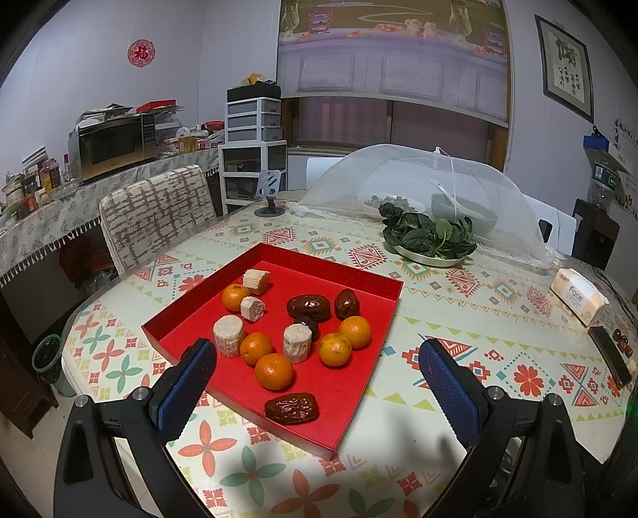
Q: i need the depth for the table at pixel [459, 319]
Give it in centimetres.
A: 29.6
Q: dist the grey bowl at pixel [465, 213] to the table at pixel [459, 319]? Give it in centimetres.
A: 27.9
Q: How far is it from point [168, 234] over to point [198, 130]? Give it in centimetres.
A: 122.4
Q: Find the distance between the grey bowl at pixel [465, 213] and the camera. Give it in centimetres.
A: 45.7
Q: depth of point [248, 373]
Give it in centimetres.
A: 22.0
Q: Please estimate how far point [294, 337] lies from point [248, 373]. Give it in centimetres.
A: 6.1
